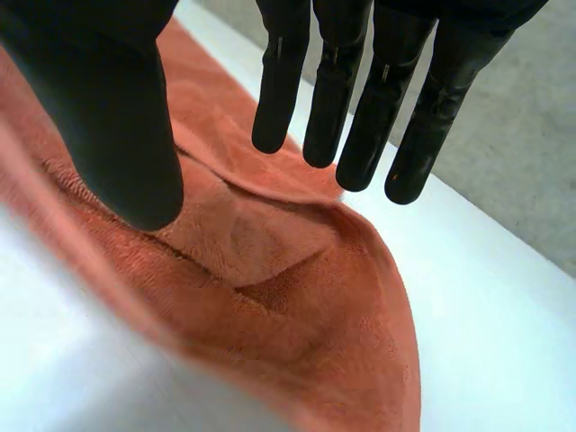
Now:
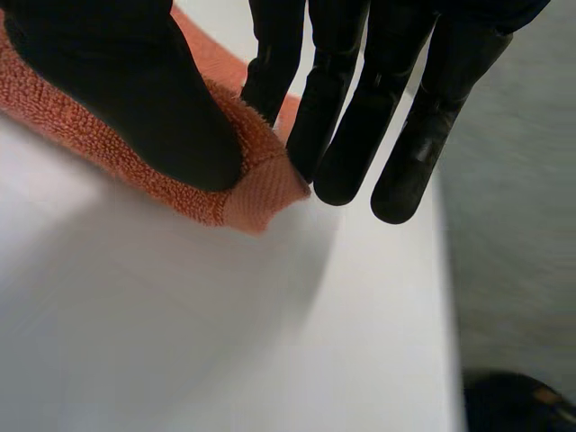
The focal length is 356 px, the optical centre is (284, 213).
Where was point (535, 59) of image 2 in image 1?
out of view
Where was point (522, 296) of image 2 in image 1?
out of view
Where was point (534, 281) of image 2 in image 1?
out of view
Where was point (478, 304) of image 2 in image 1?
out of view
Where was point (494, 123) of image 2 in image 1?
out of view
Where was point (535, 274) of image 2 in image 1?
out of view
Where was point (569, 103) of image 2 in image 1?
out of view
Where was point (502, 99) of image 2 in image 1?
out of view
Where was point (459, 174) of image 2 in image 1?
out of view
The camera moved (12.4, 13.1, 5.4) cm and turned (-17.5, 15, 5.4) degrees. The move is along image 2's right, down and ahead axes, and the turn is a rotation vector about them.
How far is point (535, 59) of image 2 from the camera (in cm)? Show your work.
In image 1: out of view, so can't triangulate
Depth ≈ 50.6 cm
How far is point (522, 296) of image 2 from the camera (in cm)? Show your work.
In image 1: out of view, so can't triangulate
Depth ≈ 72.7 cm
